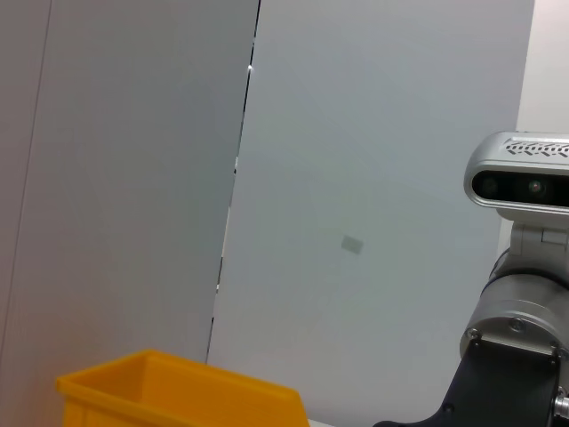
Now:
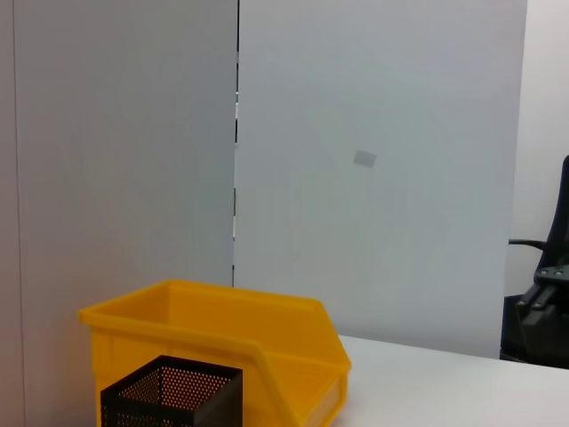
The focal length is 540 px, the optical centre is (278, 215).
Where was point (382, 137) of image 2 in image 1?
[370, 226]
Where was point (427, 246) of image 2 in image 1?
[403, 338]
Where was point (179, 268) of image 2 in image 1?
[157, 335]
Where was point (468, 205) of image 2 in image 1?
[446, 302]
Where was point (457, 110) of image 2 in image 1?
[443, 210]
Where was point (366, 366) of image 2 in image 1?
out of view
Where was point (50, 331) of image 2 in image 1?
[22, 394]
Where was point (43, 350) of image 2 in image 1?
[13, 414]
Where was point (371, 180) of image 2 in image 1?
[355, 266]
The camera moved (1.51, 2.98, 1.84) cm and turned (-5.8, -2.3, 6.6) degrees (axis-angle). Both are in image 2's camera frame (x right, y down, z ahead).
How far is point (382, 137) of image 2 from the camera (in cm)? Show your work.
In image 1: (370, 226)
Lens distortion: small
With the camera's turn undone = (370, 226) rotated by (5.8, 2.3, -6.6) degrees = (390, 159)
Shift in y = 159 − 137 = 22 px
Pixels from centre = 159 − 215 = -56 px
Depth = (focal length × move down − pixels from centre × move ahead) / shift = (540 × 2.98 − (-56) × 1.84) / 22 = (1609.2 − (-103.04)) / 22 = 1712.24 / 22 = 77.8 cm
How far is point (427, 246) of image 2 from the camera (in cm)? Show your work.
In image 1: (403, 338)
Lens distortion: small
With the camera's turn undone = (403, 338) rotated by (5.8, 2.3, -6.6) degrees = (434, 266)
Shift in y = 266 − 246 = 20 px
Pixels from centre = 266 − 215 = 51 px
Depth = (focal length × move down − pixels from centre × move ahead) / shift = (540 × 2.98 − 51 × 1.84) / 20 = (1609.2 − 93.84) / 20 = 1515.36 / 20 = 75.8 cm
